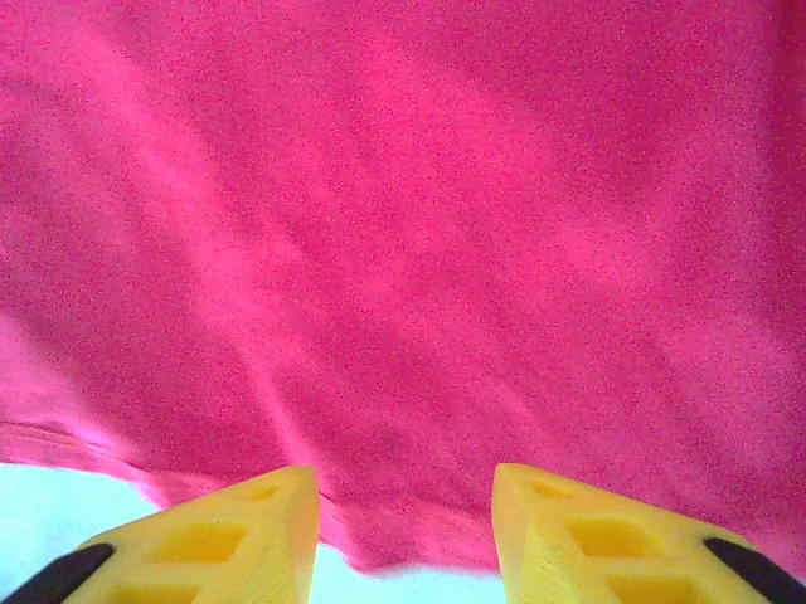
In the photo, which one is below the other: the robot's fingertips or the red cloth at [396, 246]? the robot's fingertips
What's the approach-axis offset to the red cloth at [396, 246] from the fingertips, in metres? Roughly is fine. 0.10
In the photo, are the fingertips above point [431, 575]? yes
